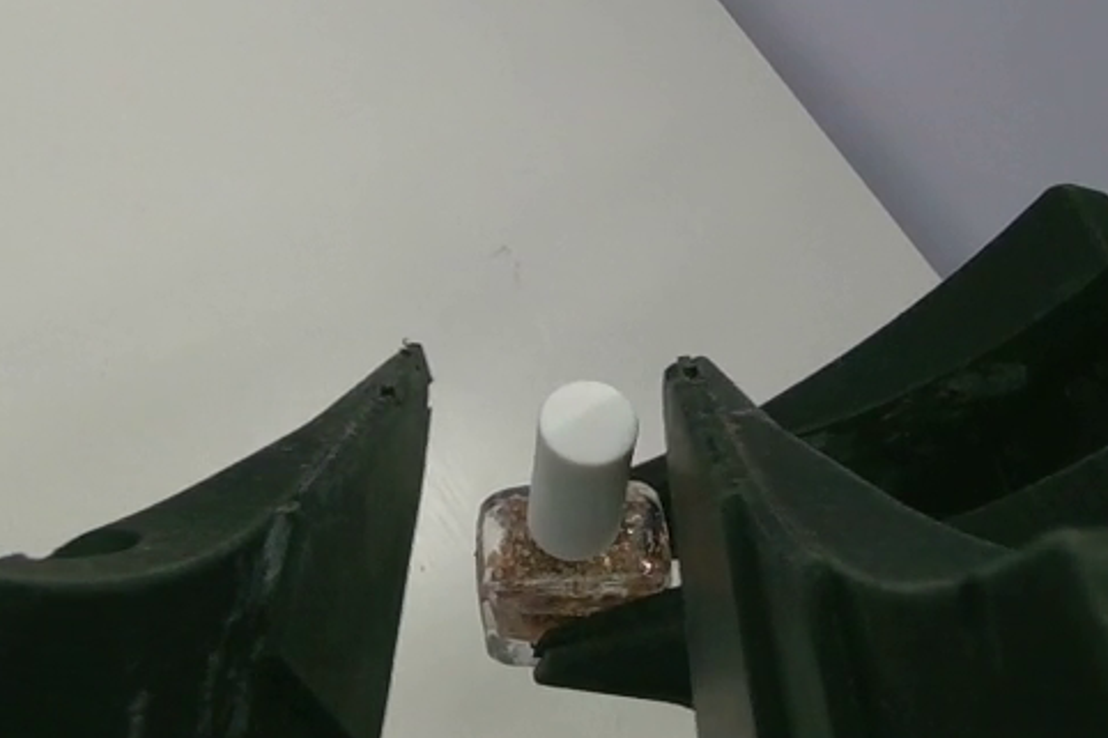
Query: How wide must the gripper open to fit around the white cap? Answer in a sentence.
Result: The breadth of the white cap is about 1.5cm.
Query: From the camera, how far is the white cap? Answer in a sentence.
Result: The depth of the white cap is 13.6cm.
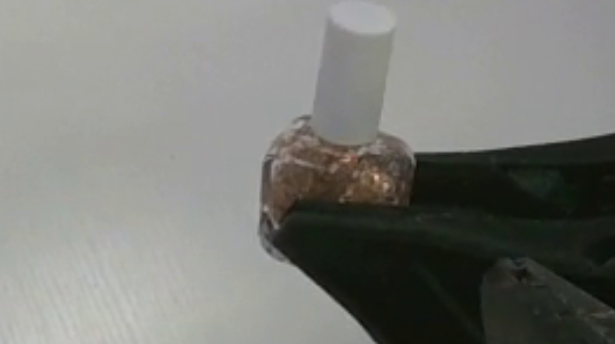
Query: How wide must the gripper open to fit around the plain white cap? Answer in a sentence.
Result: The breadth of the plain white cap is about 1.5cm.
Query: From the camera, how far is the plain white cap? Answer in a sentence.
Result: The depth of the plain white cap is 19.9cm.
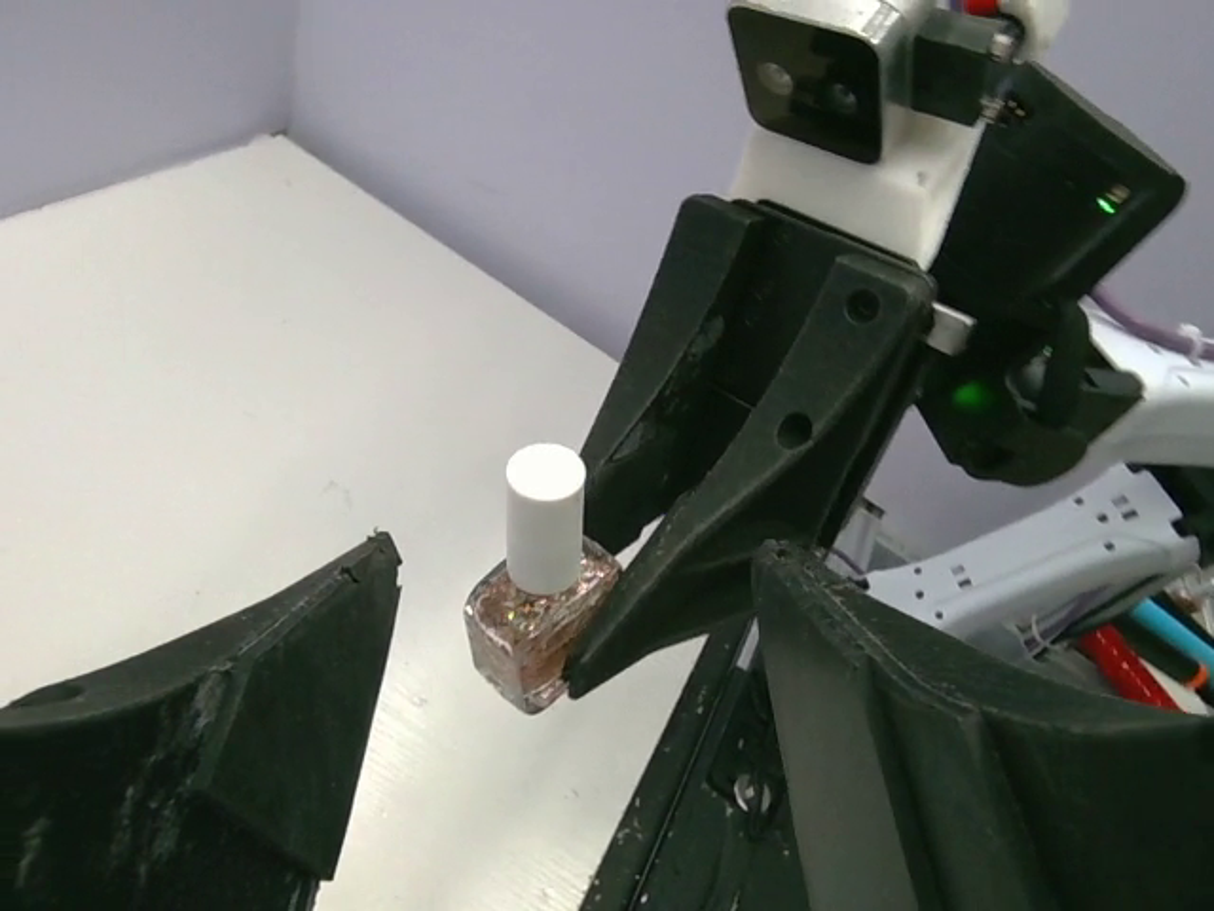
Query: From the camera, how far is the glitter polish bottle? Answer in a sentence.
Result: The depth of the glitter polish bottle is 16.6cm.
